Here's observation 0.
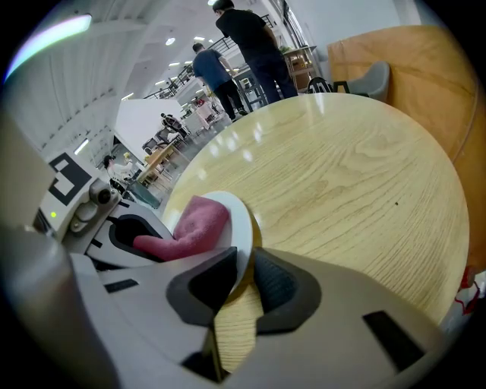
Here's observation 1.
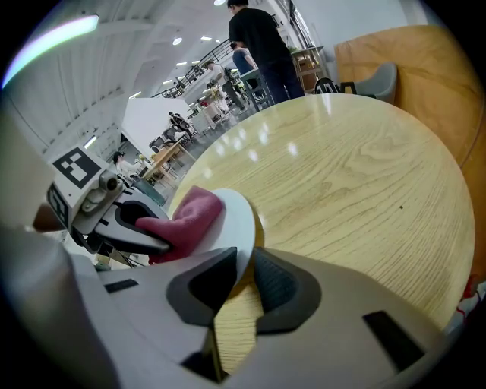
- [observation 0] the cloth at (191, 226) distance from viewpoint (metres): 0.13
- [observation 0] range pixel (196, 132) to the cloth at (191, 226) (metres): 4.19
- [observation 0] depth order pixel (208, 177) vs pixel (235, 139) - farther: pixel (235, 139)
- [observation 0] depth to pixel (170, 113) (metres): 3.95
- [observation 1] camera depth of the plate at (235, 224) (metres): 0.13
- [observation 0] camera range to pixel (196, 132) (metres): 3.47
